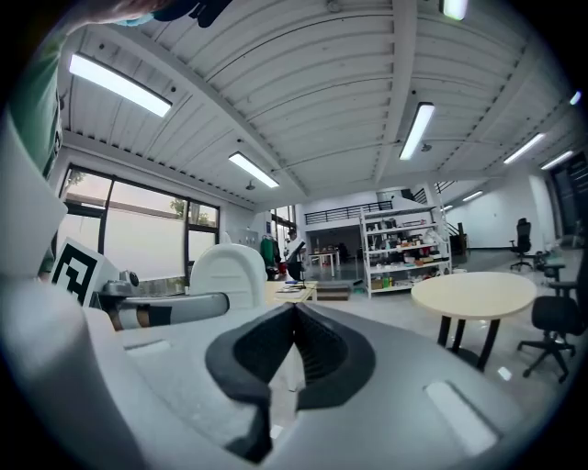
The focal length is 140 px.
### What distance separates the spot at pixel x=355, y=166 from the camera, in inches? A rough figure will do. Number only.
108

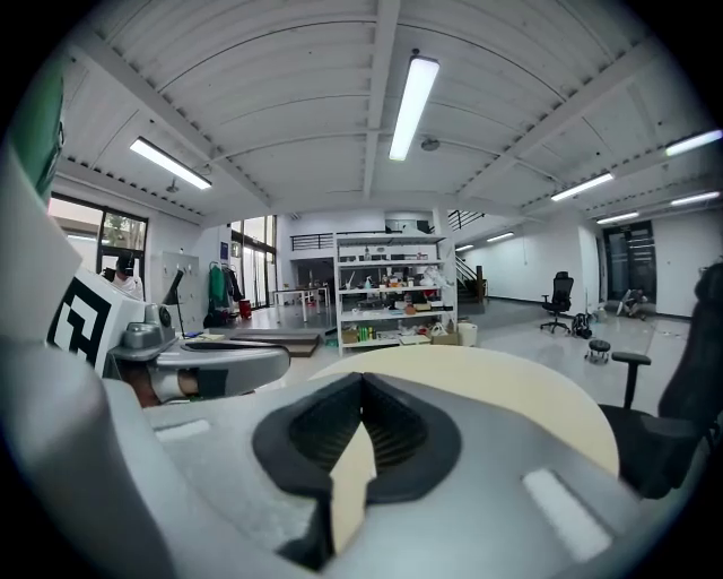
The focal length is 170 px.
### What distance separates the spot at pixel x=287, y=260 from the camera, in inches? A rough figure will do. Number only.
202

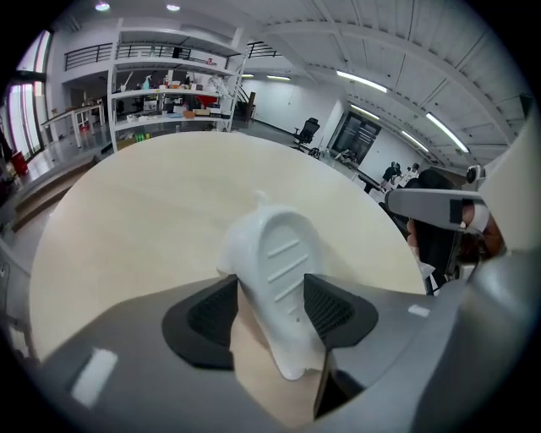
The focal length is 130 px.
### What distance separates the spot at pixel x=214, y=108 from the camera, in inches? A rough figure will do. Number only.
66

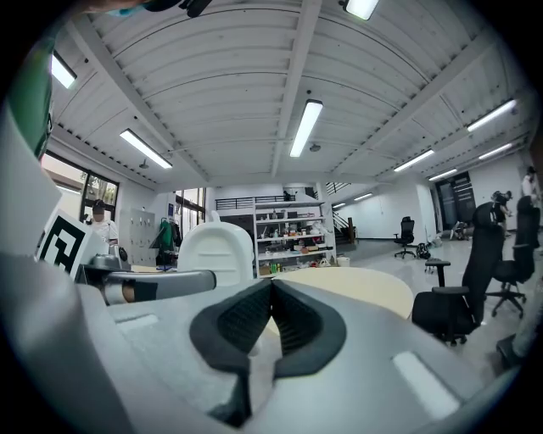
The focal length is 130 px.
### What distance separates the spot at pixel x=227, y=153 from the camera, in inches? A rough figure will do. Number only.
97

